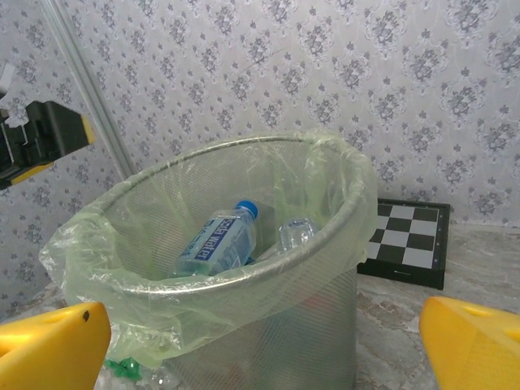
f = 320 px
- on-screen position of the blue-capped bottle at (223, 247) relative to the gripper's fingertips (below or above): Above
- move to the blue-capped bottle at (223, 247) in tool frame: Left 4.1 cm, down 12.2 cm and forward 21.3 cm
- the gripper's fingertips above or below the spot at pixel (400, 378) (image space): Above
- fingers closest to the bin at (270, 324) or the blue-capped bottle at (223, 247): The bin
